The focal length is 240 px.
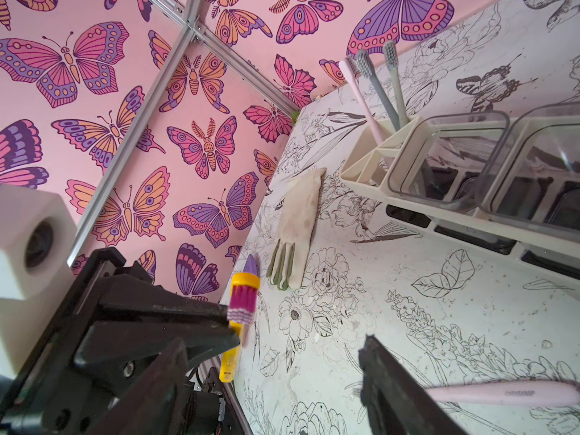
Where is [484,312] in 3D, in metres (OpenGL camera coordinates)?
(0.180, -0.083, -0.244)

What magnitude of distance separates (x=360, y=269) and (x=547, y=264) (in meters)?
0.19

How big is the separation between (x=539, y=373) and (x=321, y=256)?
0.912ft

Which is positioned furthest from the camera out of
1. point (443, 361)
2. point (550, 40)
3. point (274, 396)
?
point (274, 396)

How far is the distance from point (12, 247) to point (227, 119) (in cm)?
75.1

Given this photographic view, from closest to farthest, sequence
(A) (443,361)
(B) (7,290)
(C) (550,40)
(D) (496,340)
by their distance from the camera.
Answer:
(B) (7,290), (D) (496,340), (A) (443,361), (C) (550,40)

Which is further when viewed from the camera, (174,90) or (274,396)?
(174,90)

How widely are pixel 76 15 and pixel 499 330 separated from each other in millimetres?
941

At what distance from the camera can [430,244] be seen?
12.10 inches

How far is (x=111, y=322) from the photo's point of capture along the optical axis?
0.403ft

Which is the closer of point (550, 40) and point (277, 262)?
point (550, 40)

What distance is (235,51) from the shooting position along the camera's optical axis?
0.73 meters

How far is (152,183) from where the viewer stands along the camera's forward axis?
655 millimetres

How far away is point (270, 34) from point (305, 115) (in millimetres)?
218

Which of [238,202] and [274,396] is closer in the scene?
[274,396]

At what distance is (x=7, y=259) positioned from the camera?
0.07m

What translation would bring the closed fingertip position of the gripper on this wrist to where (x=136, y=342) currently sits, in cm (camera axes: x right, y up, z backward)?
(-7.2, -1.1, -2.4)

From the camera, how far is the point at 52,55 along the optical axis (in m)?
0.53

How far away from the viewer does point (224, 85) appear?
743 millimetres

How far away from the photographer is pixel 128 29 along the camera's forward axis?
0.60 meters

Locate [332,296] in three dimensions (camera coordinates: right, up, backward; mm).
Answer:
(64, -115, -390)

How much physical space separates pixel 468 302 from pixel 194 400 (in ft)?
1.59

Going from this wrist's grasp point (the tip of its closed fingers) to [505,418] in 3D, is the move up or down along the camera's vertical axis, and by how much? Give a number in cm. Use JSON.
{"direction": "down", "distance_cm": 9.8}

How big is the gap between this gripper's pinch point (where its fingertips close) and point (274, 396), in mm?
374

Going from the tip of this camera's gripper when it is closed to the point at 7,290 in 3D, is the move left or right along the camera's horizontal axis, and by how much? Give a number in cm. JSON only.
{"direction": "left", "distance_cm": 9.4}

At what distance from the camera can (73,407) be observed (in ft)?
0.35

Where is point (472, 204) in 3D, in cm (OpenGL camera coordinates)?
(13.4, 0.9, -19.2)
